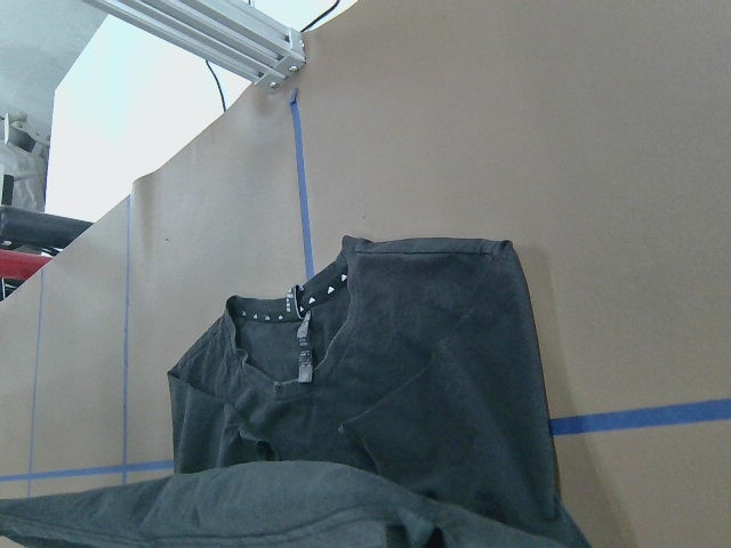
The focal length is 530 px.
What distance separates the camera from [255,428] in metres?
0.51

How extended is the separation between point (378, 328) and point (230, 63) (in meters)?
0.31

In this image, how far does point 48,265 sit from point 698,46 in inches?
44.20

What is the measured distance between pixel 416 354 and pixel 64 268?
33.39 inches

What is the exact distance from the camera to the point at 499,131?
375mm

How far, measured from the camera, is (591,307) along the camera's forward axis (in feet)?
1.03

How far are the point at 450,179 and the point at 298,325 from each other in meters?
0.20

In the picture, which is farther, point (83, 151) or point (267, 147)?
point (83, 151)

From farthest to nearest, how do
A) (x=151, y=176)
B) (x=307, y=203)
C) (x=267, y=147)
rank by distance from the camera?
(x=151, y=176) → (x=267, y=147) → (x=307, y=203)

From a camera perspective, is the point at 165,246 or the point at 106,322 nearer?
the point at 165,246

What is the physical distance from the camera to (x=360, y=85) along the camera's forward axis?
48.3 centimetres

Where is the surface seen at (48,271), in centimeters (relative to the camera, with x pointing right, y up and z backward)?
(-63.2, 0.2, -104.6)

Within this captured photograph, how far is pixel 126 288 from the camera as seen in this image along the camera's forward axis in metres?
0.78

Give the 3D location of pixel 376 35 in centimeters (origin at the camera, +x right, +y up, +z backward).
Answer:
(0.8, 21.3, -47.6)

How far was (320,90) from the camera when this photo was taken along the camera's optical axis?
20.52 inches

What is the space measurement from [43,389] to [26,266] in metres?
0.46

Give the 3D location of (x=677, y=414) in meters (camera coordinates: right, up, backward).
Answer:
(0.163, -0.075, -0.276)

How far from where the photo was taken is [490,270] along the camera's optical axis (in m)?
0.35

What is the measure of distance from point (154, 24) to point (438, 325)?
0.35 meters

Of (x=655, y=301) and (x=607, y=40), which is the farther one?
(x=607, y=40)

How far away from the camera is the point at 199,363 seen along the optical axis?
0.60m

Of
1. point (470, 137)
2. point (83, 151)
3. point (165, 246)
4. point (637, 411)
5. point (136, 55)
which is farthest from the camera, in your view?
point (83, 151)

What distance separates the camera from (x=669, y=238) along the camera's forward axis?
29.0cm
